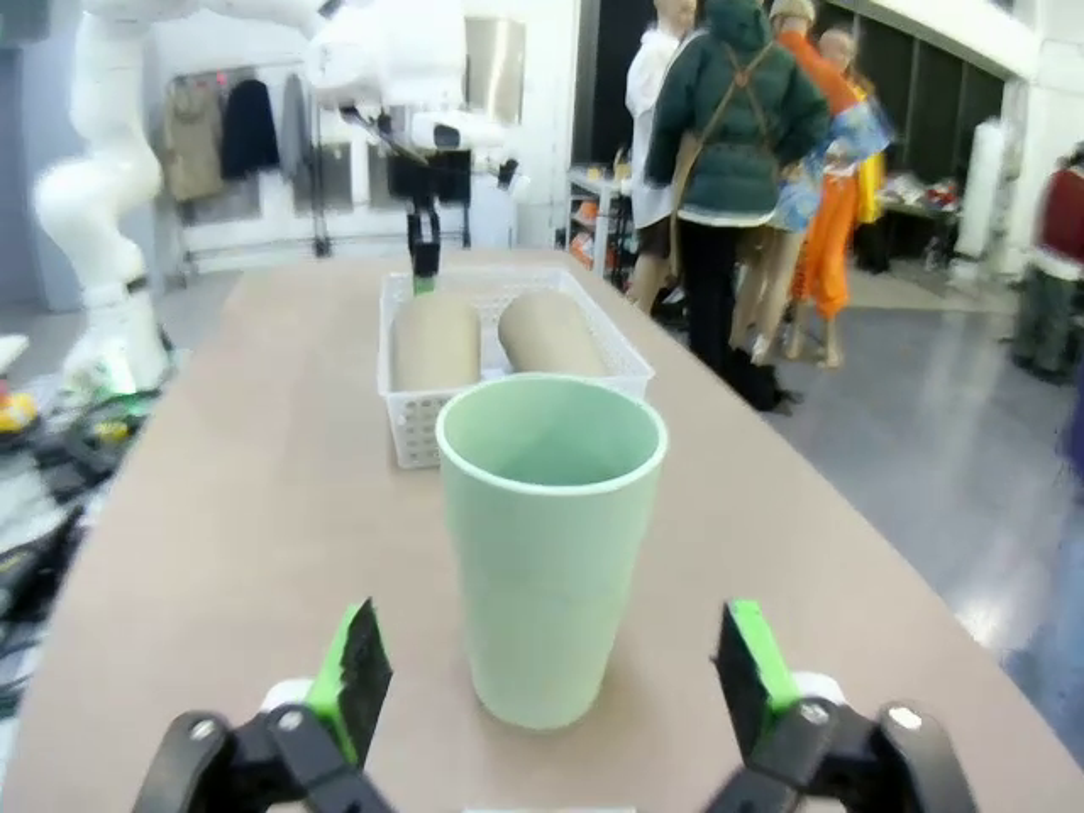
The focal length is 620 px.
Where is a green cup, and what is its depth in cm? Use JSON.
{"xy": [551, 542], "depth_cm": 20.8}
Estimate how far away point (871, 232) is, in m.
4.432
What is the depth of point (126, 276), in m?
0.747
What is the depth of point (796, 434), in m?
2.250
